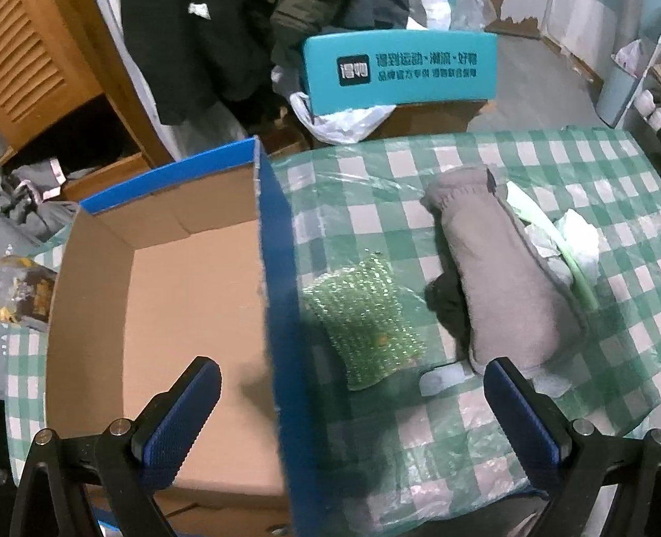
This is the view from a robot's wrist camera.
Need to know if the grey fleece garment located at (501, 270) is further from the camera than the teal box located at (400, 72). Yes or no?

no

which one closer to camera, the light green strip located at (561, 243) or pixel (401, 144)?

the light green strip located at (561, 243)

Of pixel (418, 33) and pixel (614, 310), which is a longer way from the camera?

pixel (418, 33)

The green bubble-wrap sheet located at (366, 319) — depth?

around 272 millimeters

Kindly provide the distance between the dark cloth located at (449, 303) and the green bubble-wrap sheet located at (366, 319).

around 74 millimeters

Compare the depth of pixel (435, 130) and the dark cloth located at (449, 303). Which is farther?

pixel (435, 130)

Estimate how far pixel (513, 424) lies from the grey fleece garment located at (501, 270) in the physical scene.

around 188 millimeters

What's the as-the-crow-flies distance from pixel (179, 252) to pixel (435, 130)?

around 507 millimeters

